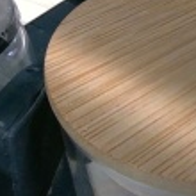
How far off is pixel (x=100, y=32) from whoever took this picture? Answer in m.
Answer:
0.072
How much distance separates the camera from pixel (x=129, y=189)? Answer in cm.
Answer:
6.2
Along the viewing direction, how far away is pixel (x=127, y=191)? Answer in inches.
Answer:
2.5
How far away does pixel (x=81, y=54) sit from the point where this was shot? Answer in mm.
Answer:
69
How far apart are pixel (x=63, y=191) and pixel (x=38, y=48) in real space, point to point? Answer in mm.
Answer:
117
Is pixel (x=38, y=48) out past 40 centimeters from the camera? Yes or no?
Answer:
No.
